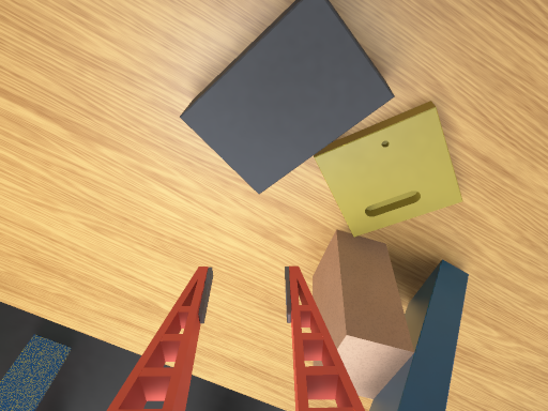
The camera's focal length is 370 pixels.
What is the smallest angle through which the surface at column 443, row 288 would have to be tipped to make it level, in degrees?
90

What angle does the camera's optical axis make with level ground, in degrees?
55

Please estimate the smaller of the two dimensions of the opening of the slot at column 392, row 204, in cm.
1

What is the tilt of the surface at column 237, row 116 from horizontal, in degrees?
0

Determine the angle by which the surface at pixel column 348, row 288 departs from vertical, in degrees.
0

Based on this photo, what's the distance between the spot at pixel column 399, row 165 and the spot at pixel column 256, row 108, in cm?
10

